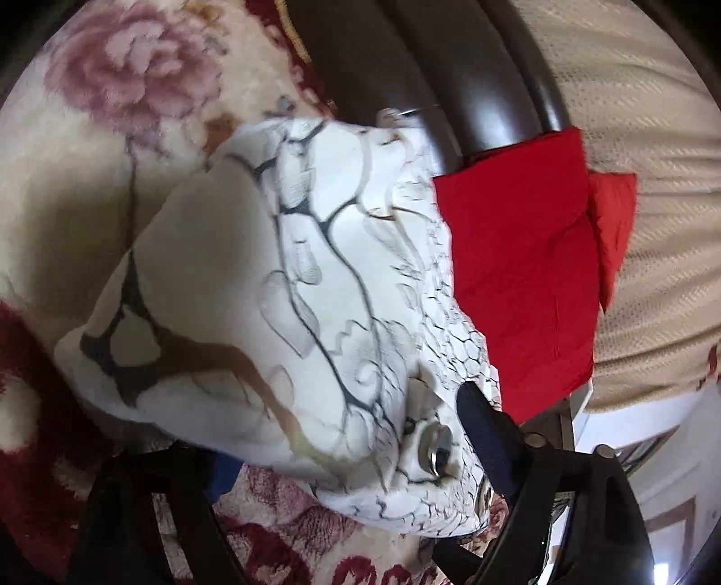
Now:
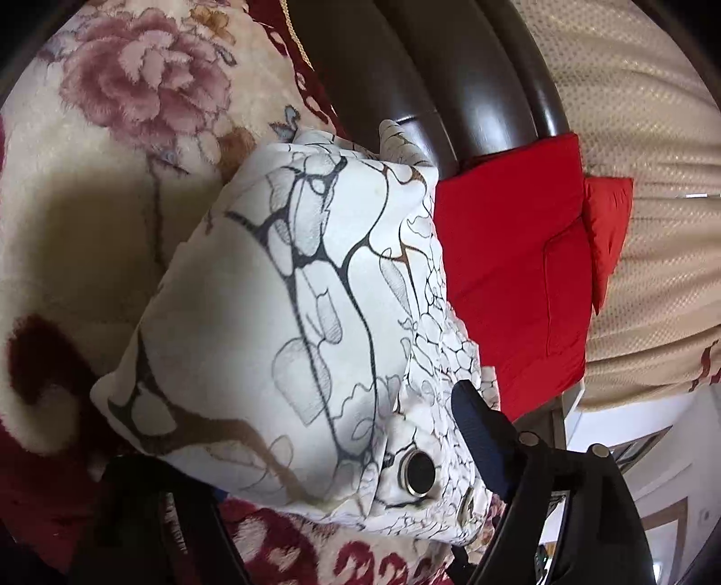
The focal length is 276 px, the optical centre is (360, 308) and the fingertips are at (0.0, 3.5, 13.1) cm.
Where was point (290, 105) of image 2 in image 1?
[285, 95]
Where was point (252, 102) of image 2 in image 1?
[244, 90]
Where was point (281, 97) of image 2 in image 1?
[275, 87]
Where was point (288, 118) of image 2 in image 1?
[282, 107]
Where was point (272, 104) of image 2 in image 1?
[265, 93]
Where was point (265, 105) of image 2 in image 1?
[258, 94]
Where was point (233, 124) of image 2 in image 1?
[222, 111]
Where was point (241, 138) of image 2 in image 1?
[230, 124]
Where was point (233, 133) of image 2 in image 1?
[221, 119]
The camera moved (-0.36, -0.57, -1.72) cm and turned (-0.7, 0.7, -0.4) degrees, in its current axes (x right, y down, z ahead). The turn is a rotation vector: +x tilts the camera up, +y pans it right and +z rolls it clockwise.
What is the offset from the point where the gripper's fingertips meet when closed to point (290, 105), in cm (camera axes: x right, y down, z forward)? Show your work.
In image 1: (285, 95)
Lens distortion: too large to triangulate
Depth by eye: about 20.7 cm
Right of the camera: about -6.8 cm
Down from the camera: about -19.6 cm
Offset = (right, down, depth) - fingertips = (-6.8, -19.6, 20.7) - (0.0, 3.5, 13.1) = (-6.8, -23.1, 7.6) cm
Between the fingers? no
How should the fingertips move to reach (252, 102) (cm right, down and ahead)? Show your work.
In image 1: (244, 90)
Lens distortion: too large to triangulate
Depth by eye: about 16.0 cm
Right of the camera: about -8.6 cm
Down from the camera: about -16.3 cm
Offset = (right, down, depth) - fingertips = (-8.6, -16.3, 16.0) - (0.0, 3.5, 13.1) = (-8.6, -19.8, 2.9) cm
Between the fingers? no
